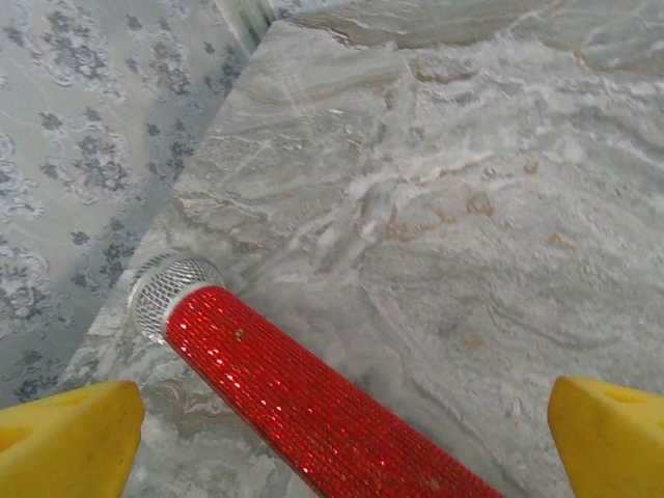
Prompt: How far away is the red glittery microphone located at (269, 383) from the hand's fingertips in inches? Tell me briefly.
Response: 2.9 inches from the fingertips.

